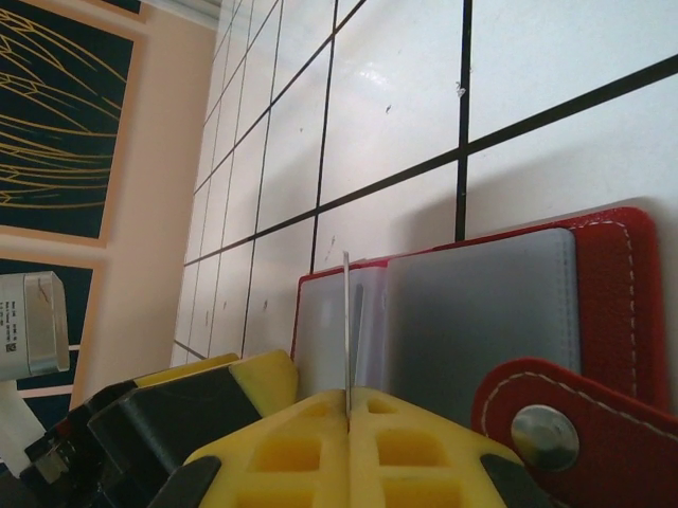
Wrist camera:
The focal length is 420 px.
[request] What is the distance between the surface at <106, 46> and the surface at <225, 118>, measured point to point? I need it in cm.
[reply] Approx. 29.9 centimetres.
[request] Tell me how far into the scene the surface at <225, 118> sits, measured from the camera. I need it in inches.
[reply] Approx. 18.5 inches.
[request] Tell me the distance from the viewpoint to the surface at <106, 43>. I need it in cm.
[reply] Approx. 61.0 centimetres.
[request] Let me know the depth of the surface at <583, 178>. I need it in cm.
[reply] Approx. 9.2 centimetres.
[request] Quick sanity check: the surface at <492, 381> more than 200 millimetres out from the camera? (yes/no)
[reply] No.
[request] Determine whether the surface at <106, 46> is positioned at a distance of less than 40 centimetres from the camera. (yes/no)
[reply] No.
